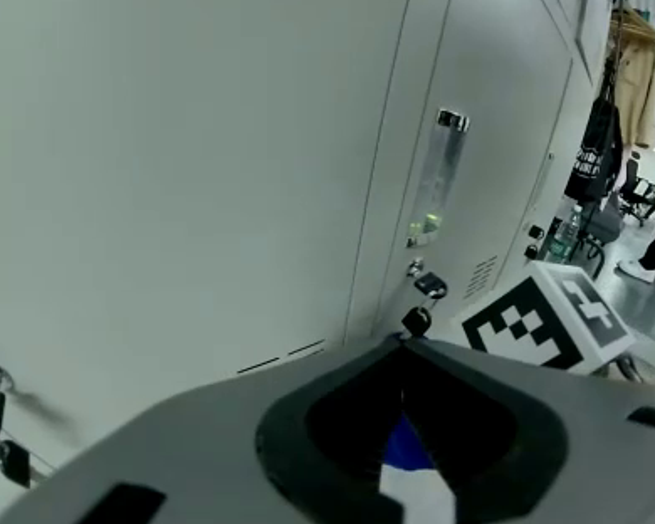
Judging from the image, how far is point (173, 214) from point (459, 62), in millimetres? 179 millimetres
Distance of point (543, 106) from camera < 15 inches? yes
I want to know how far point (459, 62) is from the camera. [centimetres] 11.4 centimetres
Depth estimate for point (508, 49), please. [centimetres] 12.2 centimetres
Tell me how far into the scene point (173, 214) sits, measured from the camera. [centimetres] 9.9 centimetres
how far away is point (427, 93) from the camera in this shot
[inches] 4.7 inches
